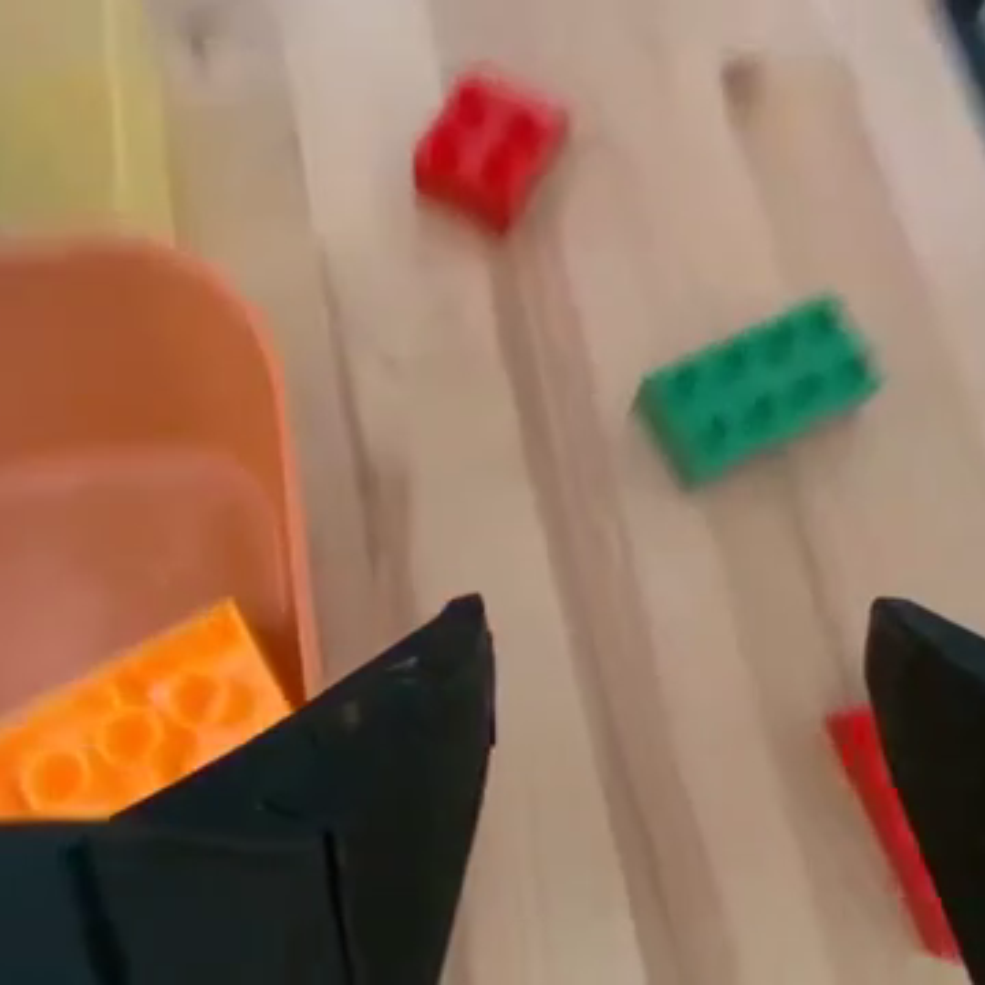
Prompt: Bucketing x into two bins where bin 0 is the right half, which does the green block at <783, 378> fall in, column 1 or column 0?
a) column 1
b) column 0
Response: b

Prompt: From the viewpoint of someone facing the lens, which side is the red block at <485, 154> on when compared to the green block at <783, 378>, right or left?
a) left
b) right
Response: b

Prompt: Taking the top-left corner as the origin, which would have the maximum y pixel coordinate, the green block at <783, 378> or the red block at <485, 154>?
a) the green block
b) the red block
Response: a

